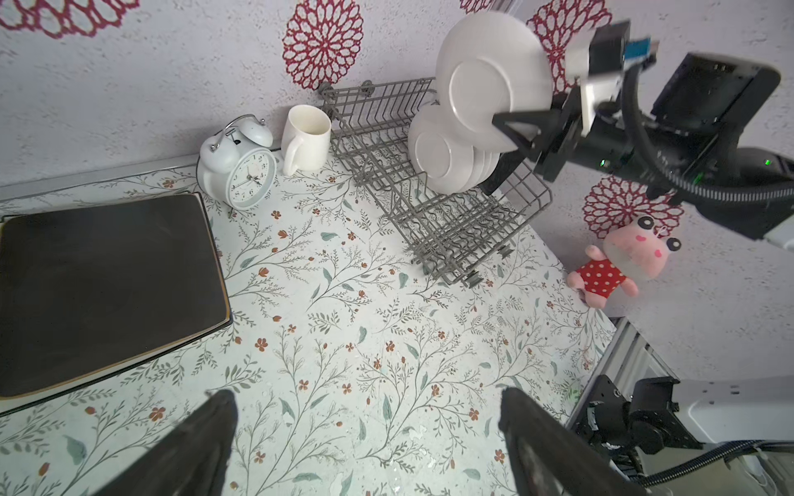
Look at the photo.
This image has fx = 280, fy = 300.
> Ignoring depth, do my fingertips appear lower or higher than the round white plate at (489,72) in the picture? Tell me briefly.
In the picture, the fingertips appear lower than the round white plate at (489,72).
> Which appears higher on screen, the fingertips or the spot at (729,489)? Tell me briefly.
The fingertips are higher in the image.
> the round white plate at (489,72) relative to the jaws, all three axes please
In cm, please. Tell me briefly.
Roughly 13.9 cm right, 11.3 cm up and 33.6 cm forward.
